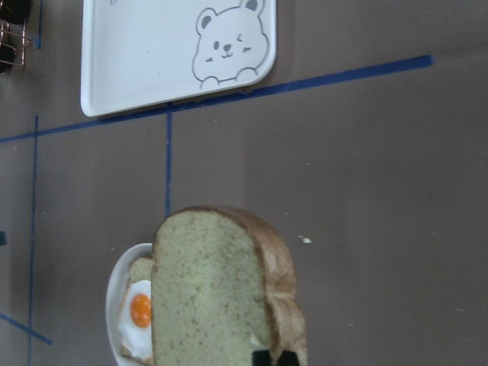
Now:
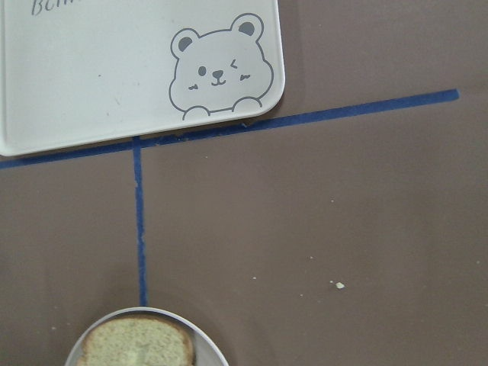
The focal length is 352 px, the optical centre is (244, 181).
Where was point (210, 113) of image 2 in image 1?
[219, 82]
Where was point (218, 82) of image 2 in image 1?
[227, 55]
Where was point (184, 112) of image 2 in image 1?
[202, 82]
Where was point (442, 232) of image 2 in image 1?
[400, 200]
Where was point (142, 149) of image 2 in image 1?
[172, 113]
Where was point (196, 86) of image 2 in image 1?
[211, 59]
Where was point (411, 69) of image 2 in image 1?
[389, 35]
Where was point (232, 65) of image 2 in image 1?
[238, 38]
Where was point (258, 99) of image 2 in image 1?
[255, 69]
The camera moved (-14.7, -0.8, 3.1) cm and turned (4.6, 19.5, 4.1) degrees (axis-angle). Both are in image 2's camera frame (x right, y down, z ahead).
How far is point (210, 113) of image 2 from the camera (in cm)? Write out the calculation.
Same point in image 1: (219, 82)
Lens distortion: small
Without the rotation = (219, 82) rotated by (-4.6, -19.5, -4.1) degrees = (86, 111)
Disparity in x = 86 - 210 = -124 px
Pixels from centre = 86 - 244 = -158 px
Depth = (focal length * move right - pixels from centre * move ahead) / disparity = (352 * (-14.7) - (-158) * 3.1) / (-124) = (-5174.4 - (-489.8)) / (-124) = -4684.6 / (-124) = 37.8 cm
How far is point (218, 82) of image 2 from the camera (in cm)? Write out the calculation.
Same point in image 1: (227, 55)
Lens distortion: small
Without the rotation = (227, 55) rotated by (-4.6, -19.5, -4.1) degrees = (93, 83)
Disparity in x = 93 - 218 = -125 px
Pixels from centre = 93 - 244 = -151 px
Depth = (focal length * move right - pixels from centre * move ahead) / disparity = (352 * (-14.7) - (-151) * 3.1) / (-125) = (-5174.4 - (-468.1)) / (-125) = -4706.3 / (-125) = 37.7 cm
